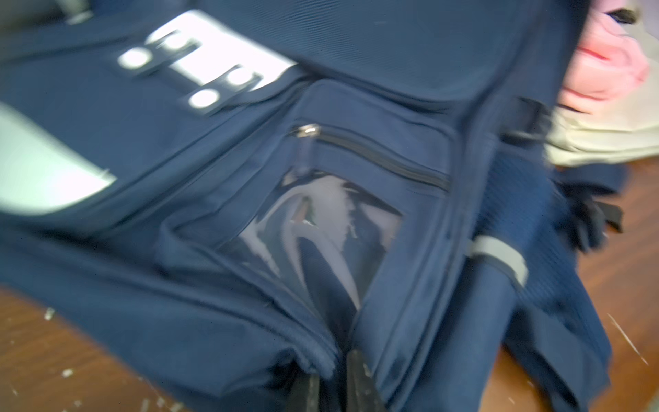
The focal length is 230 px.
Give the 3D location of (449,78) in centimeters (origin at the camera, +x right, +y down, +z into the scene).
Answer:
(7.4, -7.5, 14.0)

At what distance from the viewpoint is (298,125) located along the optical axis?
12.5 cm

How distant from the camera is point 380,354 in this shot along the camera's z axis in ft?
0.330

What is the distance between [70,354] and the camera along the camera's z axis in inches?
4.22

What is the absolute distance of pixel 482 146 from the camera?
0.125 meters

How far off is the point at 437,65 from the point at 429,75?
0.43 inches

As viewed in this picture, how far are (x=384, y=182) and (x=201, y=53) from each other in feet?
0.425

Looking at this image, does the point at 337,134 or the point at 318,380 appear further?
the point at 337,134

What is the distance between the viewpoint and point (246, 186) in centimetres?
11.7

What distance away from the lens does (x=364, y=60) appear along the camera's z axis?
0.137m

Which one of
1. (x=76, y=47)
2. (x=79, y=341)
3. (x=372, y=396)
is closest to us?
(x=372, y=396)

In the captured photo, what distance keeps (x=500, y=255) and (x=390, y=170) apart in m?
0.065

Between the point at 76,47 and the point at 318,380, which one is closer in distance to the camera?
the point at 318,380

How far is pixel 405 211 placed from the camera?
114 mm

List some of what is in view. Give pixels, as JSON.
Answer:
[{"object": "clear window pocket", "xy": [321, 229]}]

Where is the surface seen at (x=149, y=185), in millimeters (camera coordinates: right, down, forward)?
(-79, -10, 101)

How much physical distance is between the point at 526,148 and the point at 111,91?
0.229 m

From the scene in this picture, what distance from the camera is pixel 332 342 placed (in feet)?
0.282
